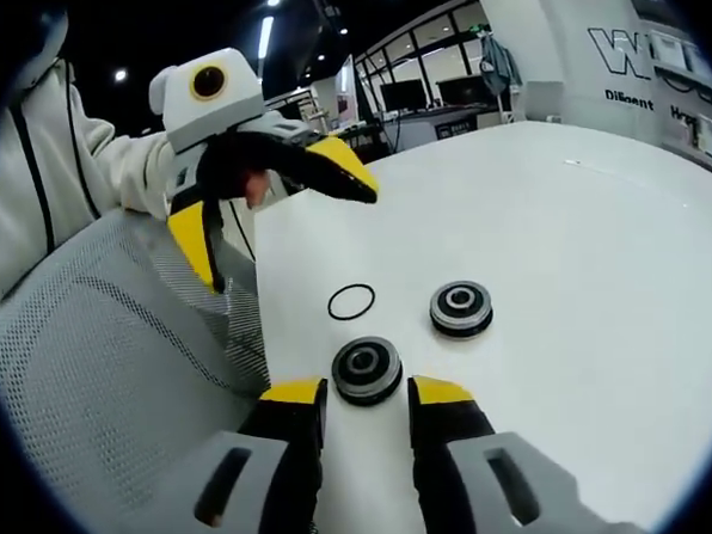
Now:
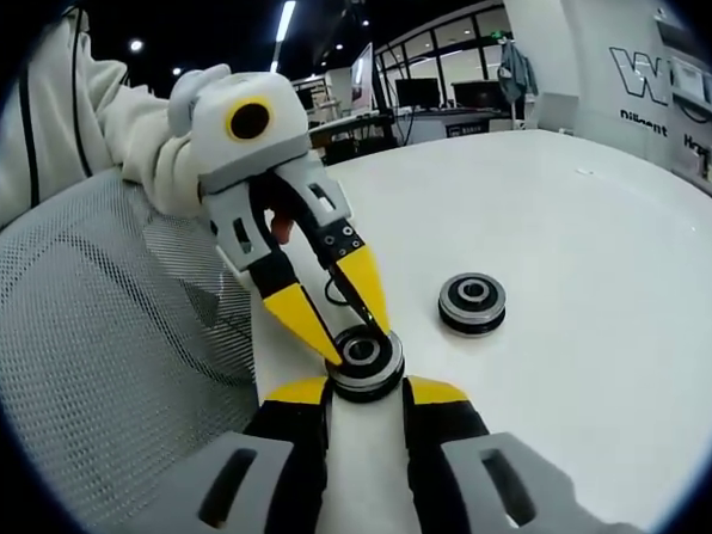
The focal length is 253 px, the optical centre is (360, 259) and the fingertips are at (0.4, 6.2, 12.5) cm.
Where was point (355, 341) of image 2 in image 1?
[357, 352]
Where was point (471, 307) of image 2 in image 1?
[459, 314]
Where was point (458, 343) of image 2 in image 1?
[450, 347]
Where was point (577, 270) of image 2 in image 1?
[565, 264]
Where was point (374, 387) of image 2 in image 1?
[375, 392]
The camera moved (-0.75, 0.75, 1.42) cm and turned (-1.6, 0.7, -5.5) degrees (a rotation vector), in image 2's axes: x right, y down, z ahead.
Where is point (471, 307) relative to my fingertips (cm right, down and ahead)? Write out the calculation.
In image 1: (459, 314)
Lens distortion: too large to triangulate
Depth ≈ 13.3 cm
Right of the camera ≈ 6.3 cm
Down from the camera ≈ 2.7 cm
From the fingertips = (right, down, depth) − fingertips = (6.3, 2.7, 13.3) − (0.4, 6.2, 12.5) = (5.9, -3.5, 0.8) cm
Between the fingers? no
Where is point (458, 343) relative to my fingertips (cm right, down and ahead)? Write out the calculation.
In image 1: (450, 347)
Lens distortion: small
With the camera's turn undone = (450, 347) rotated by (1.6, -0.7, 5.5) degrees = (437, 347)
Shift in x = 437 − 458 = -21 px
Pixels from centre = 437 − 360 = 77 px
Depth = (focal length × move right − pixels from centre × move ahead) ÷ shift = (253 × (-0.75) − 77 × 1.42) ÷ (-21) = (-189.75 − 109.34) ÷ (-21) = -299.09 ÷ (-21) = 14.2 cm
Right of the camera ≈ 6.0 cm
Down from the camera ≈ 5.2 cm
From the fingertips = (right, down, depth) − fingertips = (6.0, 5.2, 14.2) − (0.4, 6.2, 12.5) = (5.6, -1.0, 1.7) cm
Between the fingers? no
